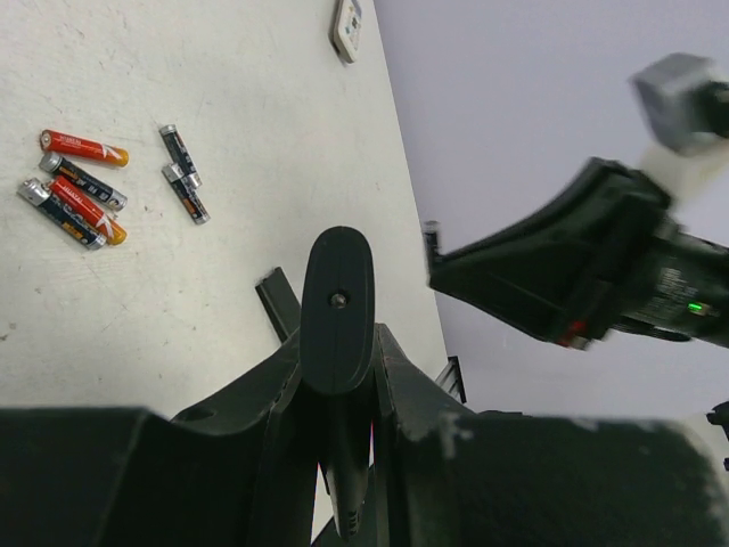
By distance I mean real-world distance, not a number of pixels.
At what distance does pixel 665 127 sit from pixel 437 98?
2.117 feet

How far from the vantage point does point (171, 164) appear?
287 millimetres

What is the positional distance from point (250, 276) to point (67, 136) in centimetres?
15.7

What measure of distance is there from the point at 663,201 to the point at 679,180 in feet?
0.039

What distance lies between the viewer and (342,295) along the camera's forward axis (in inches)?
3.54

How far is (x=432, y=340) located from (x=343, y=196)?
0.335m

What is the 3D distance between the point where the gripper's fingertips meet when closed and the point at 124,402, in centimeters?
15.5

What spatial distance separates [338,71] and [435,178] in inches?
11.93

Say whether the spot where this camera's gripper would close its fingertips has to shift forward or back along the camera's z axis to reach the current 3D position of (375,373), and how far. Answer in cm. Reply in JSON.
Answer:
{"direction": "back", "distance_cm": 5.2}

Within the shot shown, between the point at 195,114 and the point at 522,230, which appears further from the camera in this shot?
the point at 195,114

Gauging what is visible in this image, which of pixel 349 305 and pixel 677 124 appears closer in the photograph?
pixel 349 305

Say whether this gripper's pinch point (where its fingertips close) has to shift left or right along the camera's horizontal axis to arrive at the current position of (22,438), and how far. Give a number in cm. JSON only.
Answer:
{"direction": "left", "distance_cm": 2.0}

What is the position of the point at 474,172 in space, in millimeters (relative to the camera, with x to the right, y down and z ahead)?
(202, -190, 803)

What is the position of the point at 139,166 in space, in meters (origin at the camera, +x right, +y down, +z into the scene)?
(-0.135, -0.068, 0.270)

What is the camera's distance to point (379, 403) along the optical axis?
8.3 cm

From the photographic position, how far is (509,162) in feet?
2.557

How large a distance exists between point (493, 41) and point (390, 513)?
861 millimetres

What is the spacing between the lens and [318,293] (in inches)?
3.49

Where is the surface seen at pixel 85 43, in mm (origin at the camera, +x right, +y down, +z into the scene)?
(-156, -133, 250)

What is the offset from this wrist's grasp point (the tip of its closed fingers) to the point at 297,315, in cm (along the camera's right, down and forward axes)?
(-5.0, 1.4, 23.7)

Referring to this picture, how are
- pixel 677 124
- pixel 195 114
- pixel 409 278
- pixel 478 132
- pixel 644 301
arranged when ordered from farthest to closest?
1. pixel 478 132
2. pixel 409 278
3. pixel 195 114
4. pixel 644 301
5. pixel 677 124

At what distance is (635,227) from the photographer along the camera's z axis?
0.225 metres

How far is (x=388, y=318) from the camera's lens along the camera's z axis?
23.67 inches

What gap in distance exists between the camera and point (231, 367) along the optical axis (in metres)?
0.313

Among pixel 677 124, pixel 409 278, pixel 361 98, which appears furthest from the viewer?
pixel 409 278

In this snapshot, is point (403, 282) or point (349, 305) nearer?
point (349, 305)

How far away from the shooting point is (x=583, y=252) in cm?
24.1
